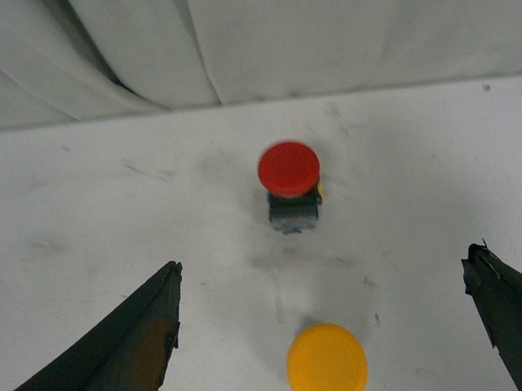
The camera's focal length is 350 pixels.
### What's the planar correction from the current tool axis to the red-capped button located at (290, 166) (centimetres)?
0.3 centimetres left / 2.8 centimetres down

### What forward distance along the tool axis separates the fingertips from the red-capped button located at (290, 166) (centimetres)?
11.5 centimetres

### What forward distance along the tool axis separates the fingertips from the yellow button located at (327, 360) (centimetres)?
2.5 centimetres

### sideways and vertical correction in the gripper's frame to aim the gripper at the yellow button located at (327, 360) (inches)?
0.5 inches right / 3.3 inches down

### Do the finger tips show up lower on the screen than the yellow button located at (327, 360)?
No

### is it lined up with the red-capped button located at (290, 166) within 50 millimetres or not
Yes

